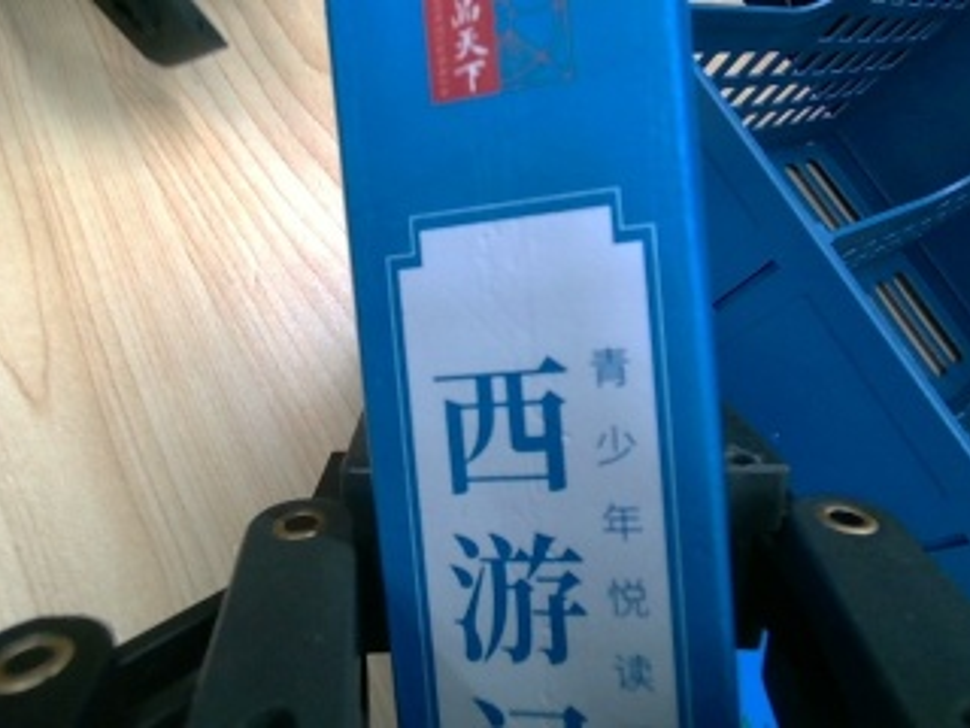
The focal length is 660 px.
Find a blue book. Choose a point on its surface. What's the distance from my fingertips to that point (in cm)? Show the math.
Where the fingertips would meet: pixel (532, 414), depth ~ 11.2 cm
Blue book: pixel (519, 131), depth ~ 6.4 cm
Forward = object depth - fingertip depth = 6.4 - 11.2 = -4.8 cm
Right of the fingertips ~ -0.5 cm
Down from the fingertips ~ -3.1 cm
Distance = sqrt(forward**2 + right**2 + down**2) = sqrt((-4.8)**2 + (-0.5)**2 + (-3.1)**2) = 5.7 cm
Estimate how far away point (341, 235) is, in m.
0.222
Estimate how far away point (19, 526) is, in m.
0.146
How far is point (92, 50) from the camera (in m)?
0.212
